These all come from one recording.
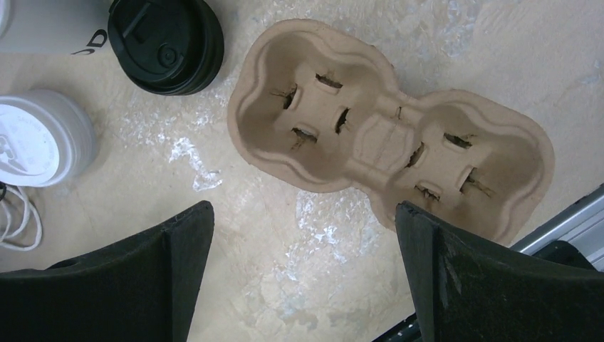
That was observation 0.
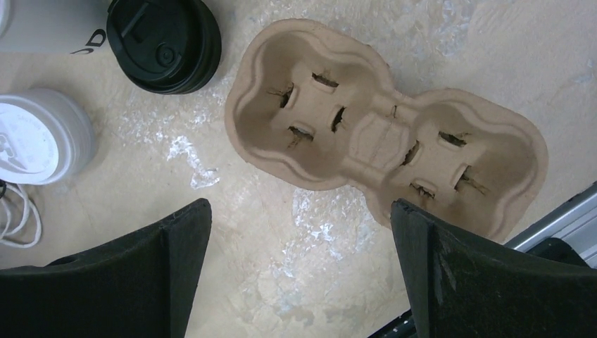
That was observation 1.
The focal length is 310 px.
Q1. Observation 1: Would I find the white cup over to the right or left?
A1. Left.

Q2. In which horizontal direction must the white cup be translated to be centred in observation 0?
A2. Right.

